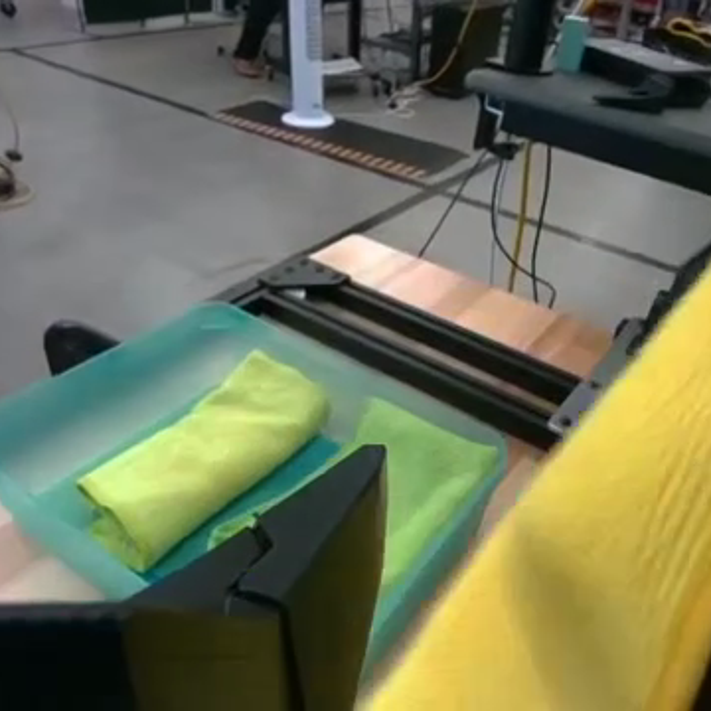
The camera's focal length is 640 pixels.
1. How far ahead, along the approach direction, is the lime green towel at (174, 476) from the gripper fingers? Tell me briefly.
Roughly 21.9 cm ahead of the tips.
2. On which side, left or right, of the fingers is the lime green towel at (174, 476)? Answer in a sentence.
I'm going with left.
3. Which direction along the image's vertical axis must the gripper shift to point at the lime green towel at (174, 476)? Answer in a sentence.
Go down to aim at the lime green towel at (174, 476).
